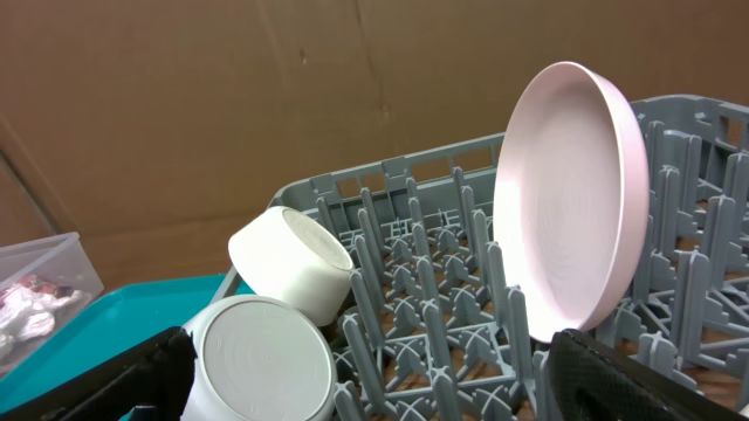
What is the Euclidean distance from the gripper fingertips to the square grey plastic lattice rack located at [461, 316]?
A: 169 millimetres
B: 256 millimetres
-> B: 256 millimetres
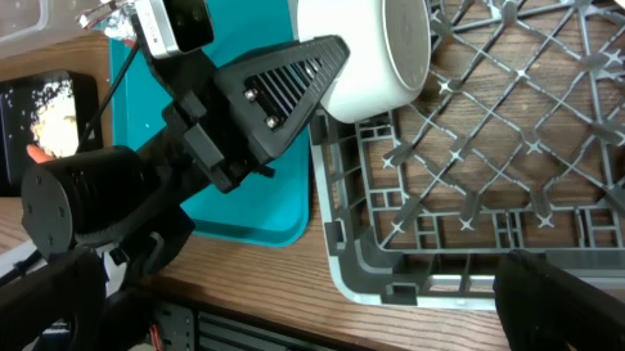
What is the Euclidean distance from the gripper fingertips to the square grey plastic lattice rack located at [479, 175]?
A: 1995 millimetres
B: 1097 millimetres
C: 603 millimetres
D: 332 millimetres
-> D: 332 millimetres
